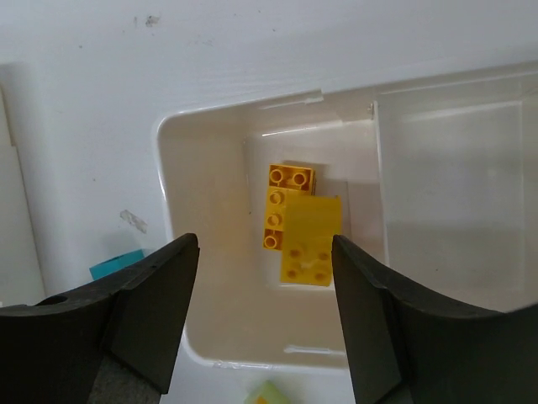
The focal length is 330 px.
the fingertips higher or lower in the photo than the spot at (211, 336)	higher
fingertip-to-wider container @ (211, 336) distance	8.0 centimetres
